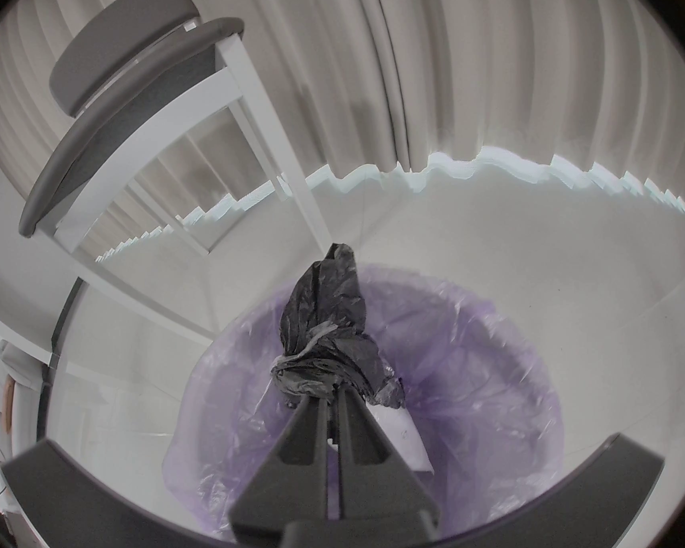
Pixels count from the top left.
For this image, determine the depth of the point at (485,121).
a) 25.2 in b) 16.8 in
b)
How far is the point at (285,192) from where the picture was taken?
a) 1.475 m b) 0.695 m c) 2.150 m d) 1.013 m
b)
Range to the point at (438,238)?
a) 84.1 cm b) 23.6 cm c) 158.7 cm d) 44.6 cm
d)
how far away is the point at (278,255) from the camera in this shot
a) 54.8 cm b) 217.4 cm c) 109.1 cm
a)
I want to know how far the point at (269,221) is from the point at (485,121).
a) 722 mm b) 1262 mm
a)
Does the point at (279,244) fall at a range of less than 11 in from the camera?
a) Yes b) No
b)
